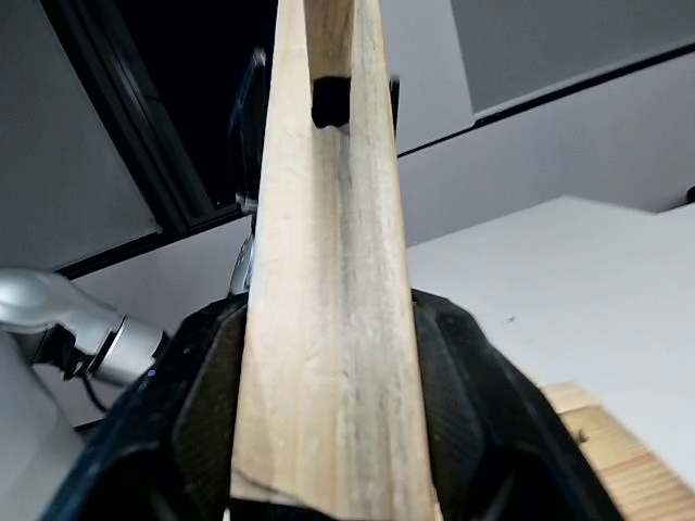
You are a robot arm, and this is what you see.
Between point <337, 48> and point <679, 326>, the more distant from the lens is point <679, 326>.
The depth at point <80, 315> is 11.6 inches.
The distance separating point <559, 282> and point <336, 327> is roughly 22.1 inches.
The range from the camera to point <336, 327> is 3.0 inches.
